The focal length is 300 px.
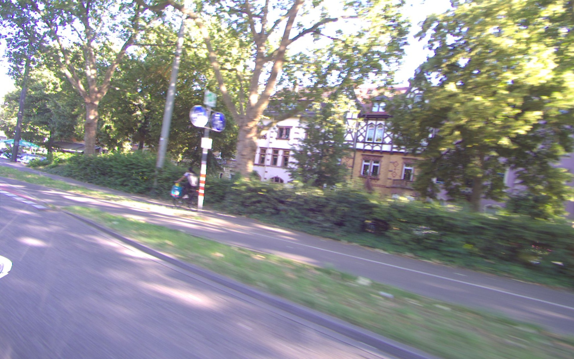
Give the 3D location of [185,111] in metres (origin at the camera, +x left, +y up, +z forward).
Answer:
(9.07, 6.42, 26.01)

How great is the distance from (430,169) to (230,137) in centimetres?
1849

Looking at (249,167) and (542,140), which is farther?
(542,140)

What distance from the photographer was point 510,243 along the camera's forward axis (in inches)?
279

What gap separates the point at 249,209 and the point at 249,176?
1.72 m

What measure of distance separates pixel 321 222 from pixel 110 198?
8214 mm

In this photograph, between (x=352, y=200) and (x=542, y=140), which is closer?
(x=352, y=200)

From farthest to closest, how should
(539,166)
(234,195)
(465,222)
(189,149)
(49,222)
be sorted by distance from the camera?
(189,149)
(539,166)
(234,195)
(465,222)
(49,222)

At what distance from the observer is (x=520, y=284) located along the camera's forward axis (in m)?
6.39

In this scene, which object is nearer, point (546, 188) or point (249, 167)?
point (249, 167)

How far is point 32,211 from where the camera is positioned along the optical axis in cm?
756

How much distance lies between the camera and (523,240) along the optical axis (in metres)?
6.86

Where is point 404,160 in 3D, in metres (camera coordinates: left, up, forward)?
(-12.58, 2.78, 31.82)

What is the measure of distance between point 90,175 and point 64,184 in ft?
12.7

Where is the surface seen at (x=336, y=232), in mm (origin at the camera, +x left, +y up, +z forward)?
(-1484, -1340, 9059)

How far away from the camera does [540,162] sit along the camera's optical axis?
17189mm

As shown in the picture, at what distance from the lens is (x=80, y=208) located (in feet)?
27.4

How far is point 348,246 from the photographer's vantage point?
8096 millimetres

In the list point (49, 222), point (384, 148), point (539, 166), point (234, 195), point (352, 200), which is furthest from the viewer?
point (384, 148)

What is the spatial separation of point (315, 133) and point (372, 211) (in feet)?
44.7

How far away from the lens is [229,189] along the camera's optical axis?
38.8 feet

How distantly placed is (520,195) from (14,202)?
1349 inches

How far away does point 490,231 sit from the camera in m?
7.15
